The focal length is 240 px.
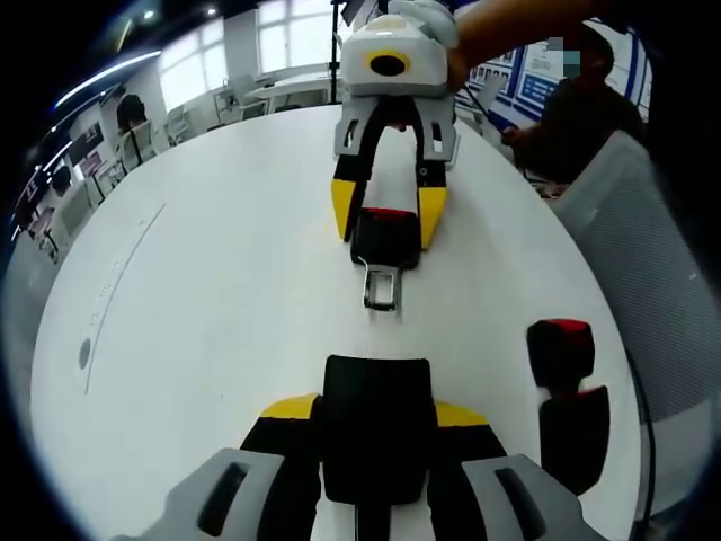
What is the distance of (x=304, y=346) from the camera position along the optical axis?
0.143 metres

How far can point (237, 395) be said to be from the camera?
12.1 cm

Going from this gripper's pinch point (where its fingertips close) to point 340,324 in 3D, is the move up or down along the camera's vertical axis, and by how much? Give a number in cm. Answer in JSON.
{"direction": "up", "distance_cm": 3.5}

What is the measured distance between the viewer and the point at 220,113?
93.19 inches

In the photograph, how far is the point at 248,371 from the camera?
0.131m

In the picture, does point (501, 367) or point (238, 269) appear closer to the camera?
point (501, 367)

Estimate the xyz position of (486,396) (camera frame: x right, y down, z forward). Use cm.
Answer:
(7.3, 6.8, 12.7)

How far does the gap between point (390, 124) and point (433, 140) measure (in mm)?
67

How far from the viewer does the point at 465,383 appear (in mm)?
132

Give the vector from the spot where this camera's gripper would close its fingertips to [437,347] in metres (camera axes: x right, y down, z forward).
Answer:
(0.039, -0.020, 0.030)

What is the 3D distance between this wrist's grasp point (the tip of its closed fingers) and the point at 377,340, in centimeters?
4.0

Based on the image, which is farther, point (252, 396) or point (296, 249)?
point (296, 249)

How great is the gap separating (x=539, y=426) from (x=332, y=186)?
236 millimetres

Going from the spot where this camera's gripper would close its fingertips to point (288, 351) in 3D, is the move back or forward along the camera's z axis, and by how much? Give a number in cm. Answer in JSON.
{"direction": "forward", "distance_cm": 2.5}

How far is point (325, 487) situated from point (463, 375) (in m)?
0.103

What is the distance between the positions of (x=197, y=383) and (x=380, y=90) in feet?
0.829

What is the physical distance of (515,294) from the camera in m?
0.170

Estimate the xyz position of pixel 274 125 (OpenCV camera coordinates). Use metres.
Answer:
(-0.215, -0.360, 0.405)

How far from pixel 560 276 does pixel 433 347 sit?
0.164 metres

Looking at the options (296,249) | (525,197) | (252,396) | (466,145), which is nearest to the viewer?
(252,396)

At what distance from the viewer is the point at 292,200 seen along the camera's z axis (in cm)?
22.8

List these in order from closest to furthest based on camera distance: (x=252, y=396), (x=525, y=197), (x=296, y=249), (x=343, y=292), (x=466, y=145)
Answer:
(x=252, y=396)
(x=343, y=292)
(x=296, y=249)
(x=525, y=197)
(x=466, y=145)

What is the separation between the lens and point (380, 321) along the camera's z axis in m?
0.155

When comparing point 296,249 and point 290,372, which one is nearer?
point 290,372

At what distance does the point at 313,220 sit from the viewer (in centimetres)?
20.9

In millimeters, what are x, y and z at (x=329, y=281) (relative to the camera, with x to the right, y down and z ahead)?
(-30, -5, 171)

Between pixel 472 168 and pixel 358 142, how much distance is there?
0.682 feet
